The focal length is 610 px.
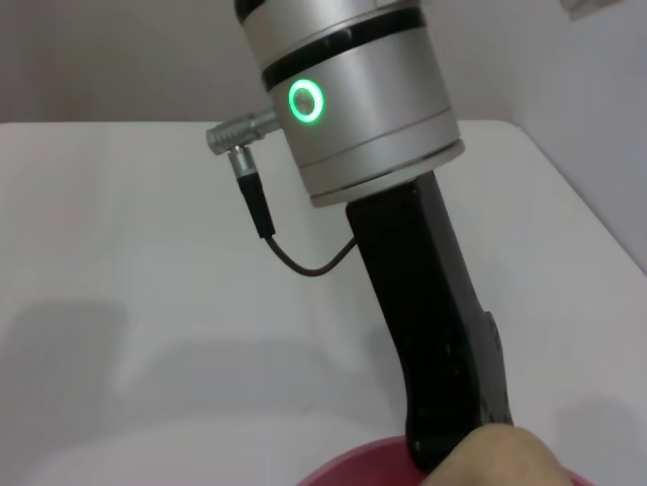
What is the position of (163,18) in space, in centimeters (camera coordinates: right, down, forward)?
(-20.5, -27.7, 75.9)

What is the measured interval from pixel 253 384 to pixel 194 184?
0.791ft

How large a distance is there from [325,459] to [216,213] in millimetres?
259

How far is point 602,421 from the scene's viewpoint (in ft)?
1.358

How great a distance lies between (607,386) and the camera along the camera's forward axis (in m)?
0.438

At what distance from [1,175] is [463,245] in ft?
1.395

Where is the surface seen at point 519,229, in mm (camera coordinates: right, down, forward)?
(176, -14, 573)

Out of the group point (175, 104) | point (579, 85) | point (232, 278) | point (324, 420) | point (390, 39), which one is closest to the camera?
point (390, 39)

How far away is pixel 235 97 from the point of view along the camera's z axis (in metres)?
0.854

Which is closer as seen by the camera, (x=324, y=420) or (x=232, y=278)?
(x=324, y=420)

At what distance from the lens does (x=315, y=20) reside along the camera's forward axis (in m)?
0.224

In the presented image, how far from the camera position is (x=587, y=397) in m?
0.429

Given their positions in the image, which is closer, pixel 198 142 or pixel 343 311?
pixel 343 311

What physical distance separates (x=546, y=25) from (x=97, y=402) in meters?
0.565

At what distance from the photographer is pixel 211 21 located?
76.9cm

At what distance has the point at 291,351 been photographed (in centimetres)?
43.6

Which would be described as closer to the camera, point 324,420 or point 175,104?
point 324,420

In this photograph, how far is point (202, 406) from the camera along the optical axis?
1.296ft

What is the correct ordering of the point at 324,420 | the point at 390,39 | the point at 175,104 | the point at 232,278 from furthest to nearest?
the point at 175,104 > the point at 232,278 > the point at 324,420 > the point at 390,39

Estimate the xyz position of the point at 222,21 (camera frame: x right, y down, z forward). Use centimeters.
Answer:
(-13.4, -27.8, 77.0)

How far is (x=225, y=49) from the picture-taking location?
800 millimetres

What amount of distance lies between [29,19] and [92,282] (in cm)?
45.0

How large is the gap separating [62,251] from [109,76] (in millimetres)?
392
